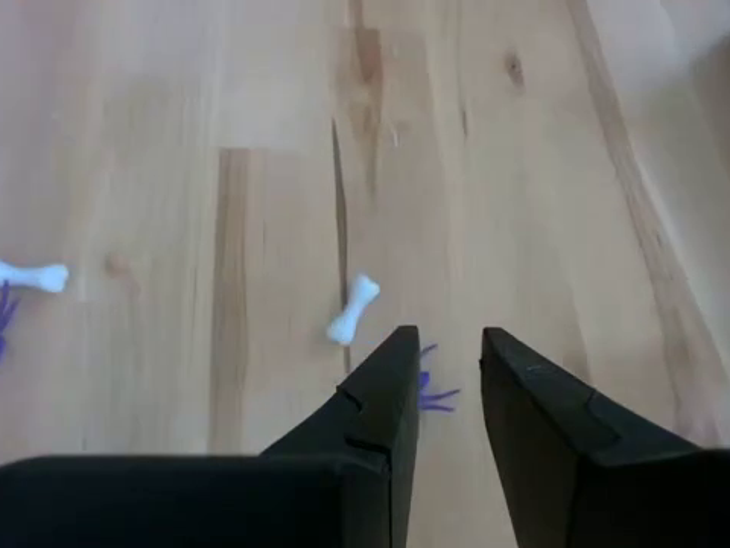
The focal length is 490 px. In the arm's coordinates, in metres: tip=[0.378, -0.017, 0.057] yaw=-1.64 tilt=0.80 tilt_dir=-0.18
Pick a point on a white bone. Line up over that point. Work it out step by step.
White bone: pixel (353, 309)
Where the gripper would land: (424, 404)
Offset right in the image ≈ -0.025 m
Offset up in the image ≈ 0.030 m
Image right, in the arm's axes = (cos(yaw), sin(yaw)) = (cos(-1.64), sin(-1.64)) = (-0.069, -0.998)
Image up, in the arm's axes = (-sin(yaw), cos(yaw)) = (0.998, -0.069)
Move = offset right * image right + offset up * image up = -0.025 * (-0.069, -0.998) + 0.030 * (0.998, -0.069) = (0.032, 0.023) m
Target = tip + move = (0.378, -0.017) + (0.032, 0.023) = (0.410, 0.006) m
Length of the move = sqrt(0.032^2 + 0.023^2) = 0.039 m
Lined up to begin with (within 0.02 m)? 0.039 >= 0.02, so no
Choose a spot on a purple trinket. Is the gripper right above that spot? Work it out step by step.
Purple trinket: pixel (432, 398)
Where the gripper would land: (424, 404)
Offset right in the image ≈ 0.003 m
Offset up in the image ≈ 0.001 m
Image right, in the arm's axes = (cos(yaw), sin(yaw)) = (cos(-1.64), sin(-1.64)) = (-0.069, -0.998)
Image up, in the arm's axes = (-sin(yaw), cos(yaw)) = (0.998, -0.069)
Move = offset right * image right + offset up * image up = 0.003 * (-0.069, -0.998) + 0.001 * (0.998, -0.069) = (0.001, -0.003) m
Target = tip + move = (0.378, -0.017) + (0.001, -0.003) = (0.379, -0.020) m
Length of the move = sqrt(0.001^2 + (-0.003)^2) = 0.003 m
Lined up (within 0.02 m)? 0.003 < 0.02, so yes
